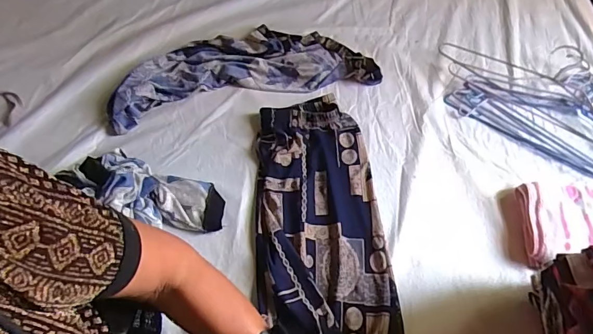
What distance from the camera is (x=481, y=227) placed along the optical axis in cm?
71.6

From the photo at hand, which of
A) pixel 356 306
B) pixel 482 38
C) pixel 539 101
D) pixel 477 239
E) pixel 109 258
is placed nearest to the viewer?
pixel 109 258

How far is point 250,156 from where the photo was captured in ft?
2.499

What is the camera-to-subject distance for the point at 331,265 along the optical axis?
66.2 centimetres

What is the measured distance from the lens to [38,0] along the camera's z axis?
95.3 cm

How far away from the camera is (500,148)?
2.565ft

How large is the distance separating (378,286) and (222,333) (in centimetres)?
31.5

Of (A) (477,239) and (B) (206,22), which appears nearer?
(A) (477,239)

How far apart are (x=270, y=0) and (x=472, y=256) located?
690 mm

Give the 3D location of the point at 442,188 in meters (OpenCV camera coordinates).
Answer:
(0.260, 0.037, 0.740)

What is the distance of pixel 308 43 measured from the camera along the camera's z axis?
0.867m

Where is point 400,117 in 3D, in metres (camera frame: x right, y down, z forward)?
(0.203, -0.096, 0.814)

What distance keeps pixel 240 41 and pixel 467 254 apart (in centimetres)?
60.1

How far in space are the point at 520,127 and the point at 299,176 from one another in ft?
1.434

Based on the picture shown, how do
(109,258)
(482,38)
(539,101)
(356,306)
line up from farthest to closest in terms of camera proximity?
(482,38) → (539,101) → (356,306) → (109,258)

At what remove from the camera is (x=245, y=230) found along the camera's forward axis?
0.685 meters

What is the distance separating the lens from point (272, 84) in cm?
84.4

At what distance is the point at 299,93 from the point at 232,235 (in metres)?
0.324

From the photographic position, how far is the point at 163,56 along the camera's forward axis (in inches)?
33.85

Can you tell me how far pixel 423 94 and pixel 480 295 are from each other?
0.398 meters

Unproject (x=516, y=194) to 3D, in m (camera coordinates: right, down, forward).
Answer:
(0.376, 0.047, 0.713)

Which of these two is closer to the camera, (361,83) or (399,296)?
(399,296)

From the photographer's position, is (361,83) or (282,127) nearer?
(282,127)
